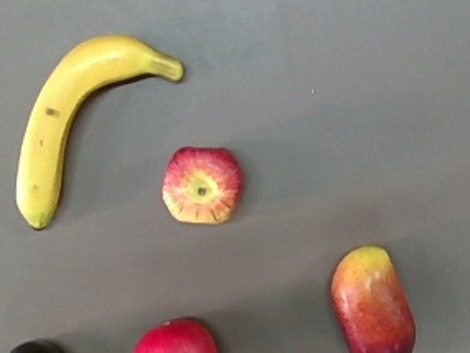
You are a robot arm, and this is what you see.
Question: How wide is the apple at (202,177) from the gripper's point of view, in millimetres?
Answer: 63mm

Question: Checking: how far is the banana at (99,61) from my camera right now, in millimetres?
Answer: 513mm

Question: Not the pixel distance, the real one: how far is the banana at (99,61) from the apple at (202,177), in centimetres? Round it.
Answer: 12cm

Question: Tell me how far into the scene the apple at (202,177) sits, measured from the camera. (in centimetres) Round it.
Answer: 51cm

